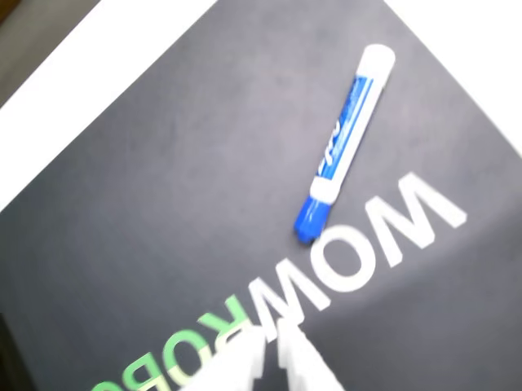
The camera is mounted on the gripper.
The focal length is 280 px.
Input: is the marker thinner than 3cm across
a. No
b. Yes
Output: b
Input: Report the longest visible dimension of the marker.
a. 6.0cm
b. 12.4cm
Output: b
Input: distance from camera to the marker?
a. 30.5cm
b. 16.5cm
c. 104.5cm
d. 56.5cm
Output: b
